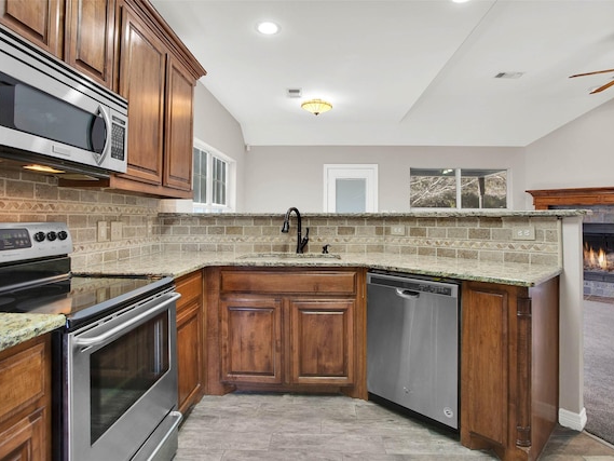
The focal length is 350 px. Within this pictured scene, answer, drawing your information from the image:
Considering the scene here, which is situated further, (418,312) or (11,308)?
(418,312)

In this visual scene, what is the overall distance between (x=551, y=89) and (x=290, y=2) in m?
4.11

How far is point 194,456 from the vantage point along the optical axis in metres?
1.66

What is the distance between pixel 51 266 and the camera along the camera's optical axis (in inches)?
59.2

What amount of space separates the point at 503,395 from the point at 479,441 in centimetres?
31

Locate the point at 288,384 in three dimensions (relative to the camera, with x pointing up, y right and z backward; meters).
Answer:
(-0.95, -0.11, -2.17)

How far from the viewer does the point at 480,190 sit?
6190 mm

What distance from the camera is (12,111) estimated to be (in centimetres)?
103

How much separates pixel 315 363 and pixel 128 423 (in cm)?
113

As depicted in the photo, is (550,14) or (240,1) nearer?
(240,1)

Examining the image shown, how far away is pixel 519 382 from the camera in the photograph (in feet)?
5.06

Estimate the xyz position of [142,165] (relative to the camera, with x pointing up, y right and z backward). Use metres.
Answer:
(0.34, -0.86, -1.84)

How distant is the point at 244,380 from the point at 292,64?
9.43 feet

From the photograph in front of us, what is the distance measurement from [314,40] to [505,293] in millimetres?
2500

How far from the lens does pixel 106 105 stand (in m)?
1.44

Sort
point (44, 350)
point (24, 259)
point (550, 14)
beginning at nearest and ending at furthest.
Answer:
point (44, 350) → point (24, 259) → point (550, 14)

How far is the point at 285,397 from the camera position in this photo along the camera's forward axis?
86.8 inches

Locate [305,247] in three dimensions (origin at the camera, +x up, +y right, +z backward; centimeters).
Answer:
(-13, -1, -267)

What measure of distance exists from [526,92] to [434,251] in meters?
3.72

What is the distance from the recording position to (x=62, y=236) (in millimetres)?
1584

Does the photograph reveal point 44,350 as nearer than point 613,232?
Yes

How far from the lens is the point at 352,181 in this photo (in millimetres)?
6092

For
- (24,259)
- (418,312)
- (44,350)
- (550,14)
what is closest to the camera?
(44,350)
